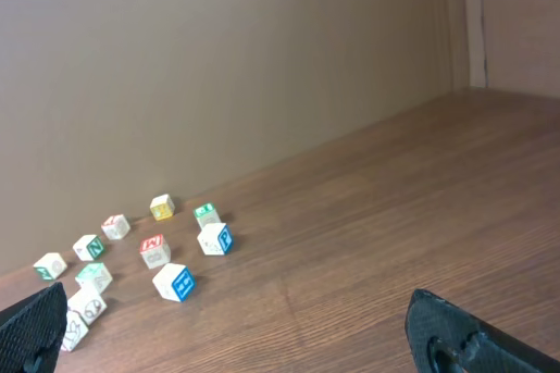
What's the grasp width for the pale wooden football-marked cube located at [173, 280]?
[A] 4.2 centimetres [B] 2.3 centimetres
A
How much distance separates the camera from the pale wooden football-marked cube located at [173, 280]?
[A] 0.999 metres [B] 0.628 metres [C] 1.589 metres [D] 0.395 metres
D
